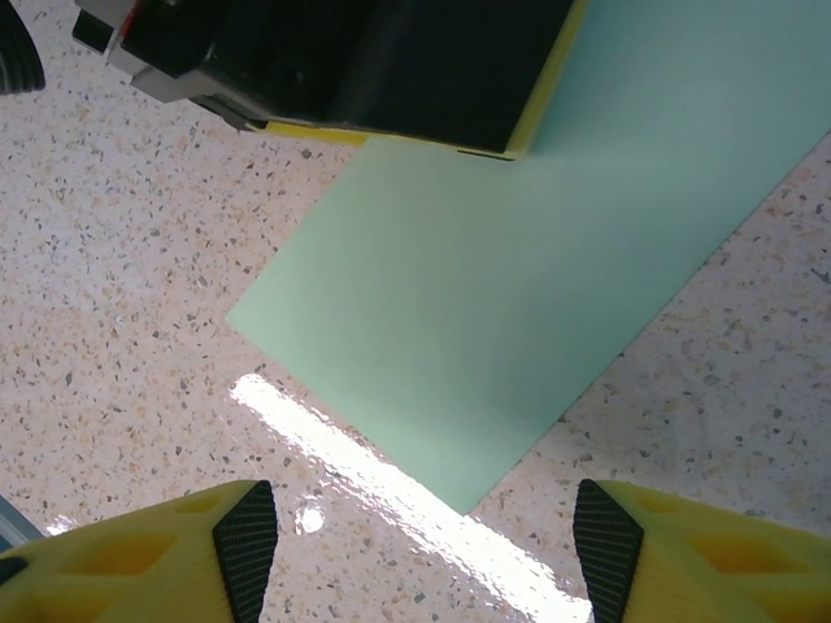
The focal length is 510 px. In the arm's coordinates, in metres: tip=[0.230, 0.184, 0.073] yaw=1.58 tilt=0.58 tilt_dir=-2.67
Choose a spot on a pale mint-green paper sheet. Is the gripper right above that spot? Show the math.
Pale mint-green paper sheet: at (455, 292)
Going straight down, the gripper lands at: (485, 439)
Offset right in the image: about -0.010 m
Offset up in the image: about 0.046 m
Image right, in the arm's axes = (cos(yaw), sin(yaw)) = (cos(1.58), sin(1.58)) = (-0.009, 1.000)
Image up, in the arm's axes = (-sin(yaw), cos(yaw)) = (-1.000, -0.009)
Move = offset right * image right + offset up * image up = -0.010 * (-0.009, 1.000) + 0.046 * (-1.000, -0.009) = (-0.046, -0.010) m
Target = tip + move = (0.230, 0.184) + (-0.046, -0.010) = (0.184, 0.174) m
Distance to move = sqrt((-0.046)^2 + (-0.010)^2) = 0.047 m
Lined up (within 0.02 m)? 0.047 >= 0.02, so no
